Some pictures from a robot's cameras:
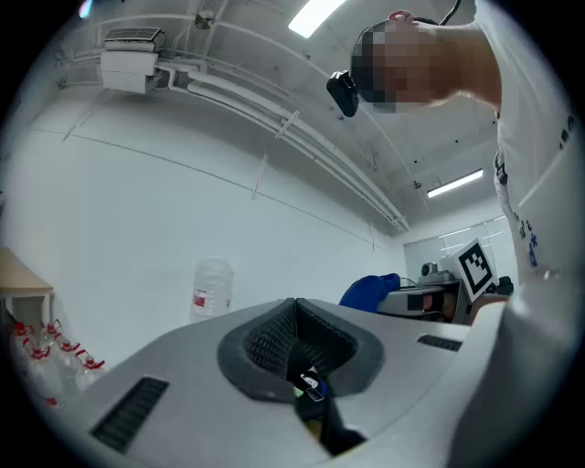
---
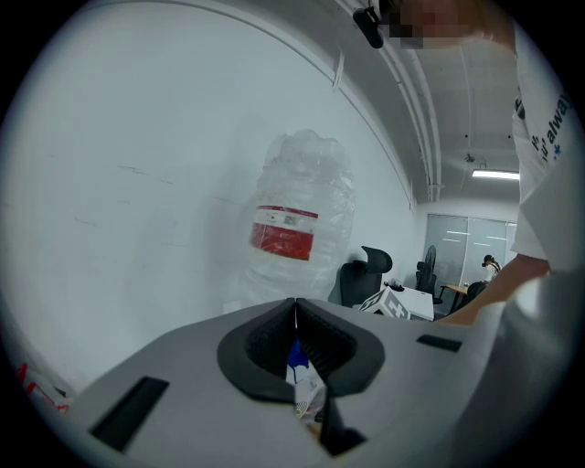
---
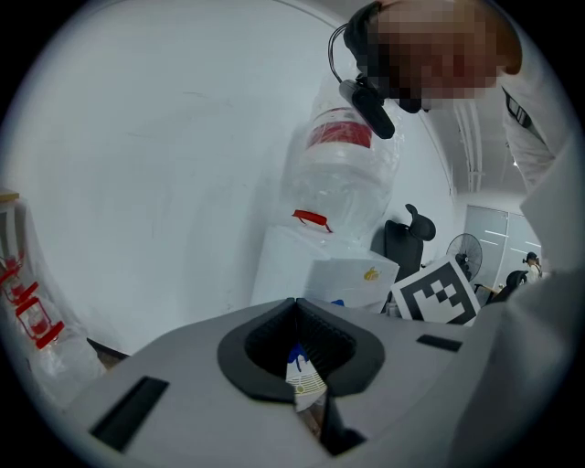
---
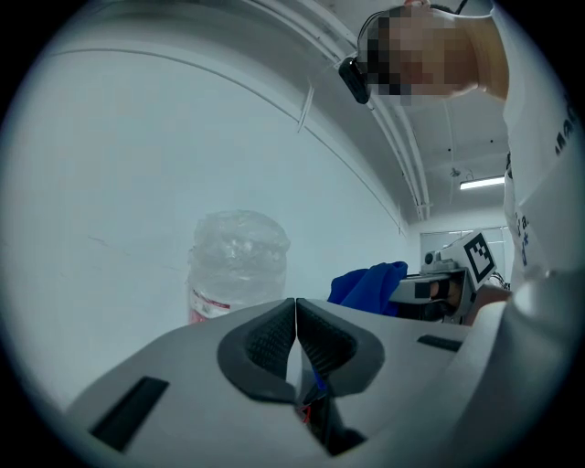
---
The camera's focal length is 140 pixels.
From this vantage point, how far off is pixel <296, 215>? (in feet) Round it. 2 feet
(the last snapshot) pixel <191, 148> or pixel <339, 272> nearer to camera pixel <191, 148>
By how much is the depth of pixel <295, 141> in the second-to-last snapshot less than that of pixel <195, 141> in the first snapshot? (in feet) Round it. 2 feet
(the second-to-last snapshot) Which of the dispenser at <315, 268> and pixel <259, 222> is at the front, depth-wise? the dispenser at <315, 268>
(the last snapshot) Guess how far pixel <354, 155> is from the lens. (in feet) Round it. 4 feet
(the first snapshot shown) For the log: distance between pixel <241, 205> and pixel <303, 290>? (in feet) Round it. 3 feet
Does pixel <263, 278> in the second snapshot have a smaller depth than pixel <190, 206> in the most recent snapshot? yes
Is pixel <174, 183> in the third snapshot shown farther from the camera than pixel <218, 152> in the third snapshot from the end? no
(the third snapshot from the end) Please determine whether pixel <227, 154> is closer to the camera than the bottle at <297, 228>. no
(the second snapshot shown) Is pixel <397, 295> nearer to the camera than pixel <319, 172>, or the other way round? pixel <319, 172>
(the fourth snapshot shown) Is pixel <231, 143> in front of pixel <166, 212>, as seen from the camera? no
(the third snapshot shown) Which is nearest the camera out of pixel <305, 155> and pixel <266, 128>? pixel <305, 155>
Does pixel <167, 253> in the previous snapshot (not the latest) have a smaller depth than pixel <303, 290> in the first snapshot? yes
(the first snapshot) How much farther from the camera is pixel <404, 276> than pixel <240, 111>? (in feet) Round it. 5 feet
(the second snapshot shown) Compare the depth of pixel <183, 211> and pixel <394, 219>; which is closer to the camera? pixel <183, 211>
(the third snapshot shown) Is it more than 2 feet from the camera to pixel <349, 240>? no
